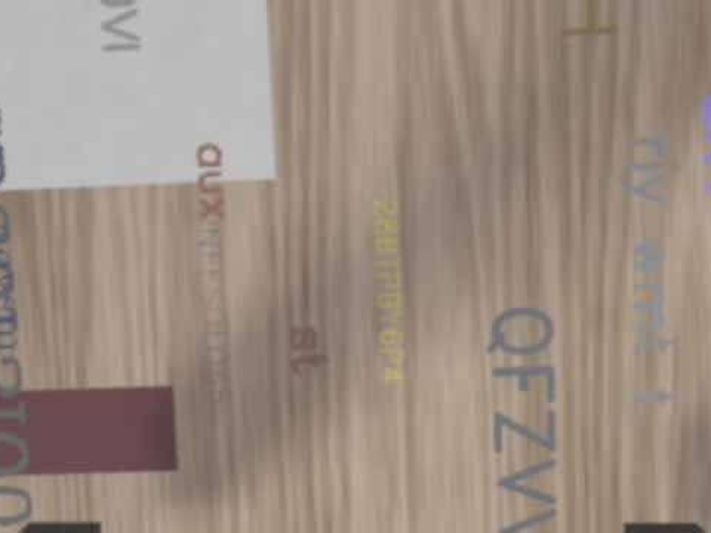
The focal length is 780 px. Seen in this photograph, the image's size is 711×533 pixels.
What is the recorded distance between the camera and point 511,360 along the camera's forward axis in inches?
5.62

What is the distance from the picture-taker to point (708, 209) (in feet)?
0.46

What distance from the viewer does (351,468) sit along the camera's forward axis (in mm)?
146

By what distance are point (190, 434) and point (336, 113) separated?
6.6cm

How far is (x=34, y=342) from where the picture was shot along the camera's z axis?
146 millimetres

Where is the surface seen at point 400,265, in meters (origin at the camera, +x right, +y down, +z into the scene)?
(0.008, 0.000, 0.142)

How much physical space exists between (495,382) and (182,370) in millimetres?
58

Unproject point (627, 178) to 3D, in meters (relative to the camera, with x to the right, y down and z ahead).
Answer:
(0.049, -0.016, 0.139)

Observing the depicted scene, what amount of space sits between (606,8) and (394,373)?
75mm

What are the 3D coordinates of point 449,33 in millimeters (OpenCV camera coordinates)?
(17, -41, 138)

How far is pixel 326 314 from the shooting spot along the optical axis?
0.470 feet

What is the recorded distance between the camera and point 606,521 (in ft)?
0.47

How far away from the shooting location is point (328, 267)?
0.468 ft

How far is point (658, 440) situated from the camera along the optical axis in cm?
14.3

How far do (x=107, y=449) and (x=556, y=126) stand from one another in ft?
0.34

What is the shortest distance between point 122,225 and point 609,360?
9.3 cm

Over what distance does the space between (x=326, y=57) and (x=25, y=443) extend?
9.1 centimetres

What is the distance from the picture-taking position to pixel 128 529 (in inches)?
5.85
